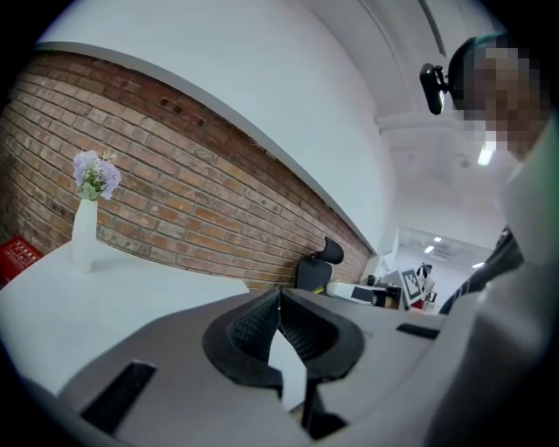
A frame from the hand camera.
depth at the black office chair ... 94.4 cm
